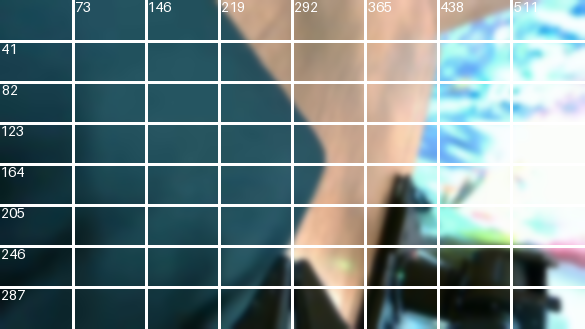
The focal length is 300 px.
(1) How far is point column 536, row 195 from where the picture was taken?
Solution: Approximately 93.3 centimeters
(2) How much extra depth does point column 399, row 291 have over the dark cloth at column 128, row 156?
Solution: Approximately 22.3 centimeters
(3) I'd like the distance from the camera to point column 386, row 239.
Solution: Approximately 39.2 centimeters
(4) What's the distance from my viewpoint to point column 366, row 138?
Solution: Approximately 37.8 centimeters
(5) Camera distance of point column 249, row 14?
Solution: Approximately 22.9 centimeters
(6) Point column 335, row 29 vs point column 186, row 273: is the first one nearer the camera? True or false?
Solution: False
